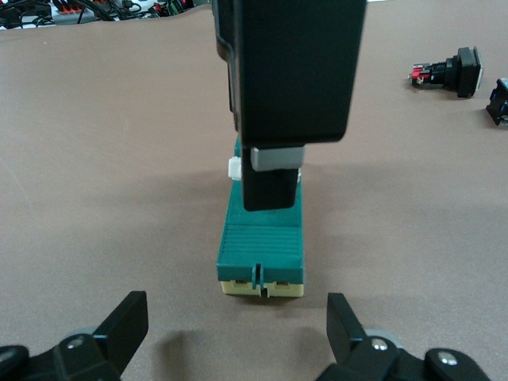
Sideways move to line up with the switch, please. [inches] Reply in plain English.
Close to 0.5 inches to the right.

vertical gripper-frame offset to the switch? [inches] Reply in plain English.
Offset is 1.6 inches up.

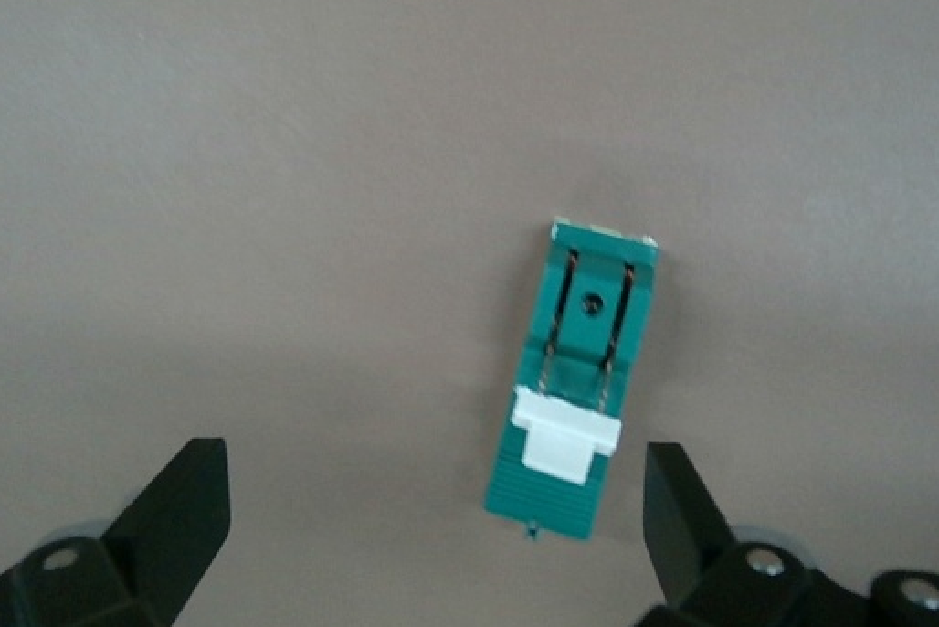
Sideways move to line up with the switch, please. [inches] Reply in plain English.
Close to 1.8 inches to the right.

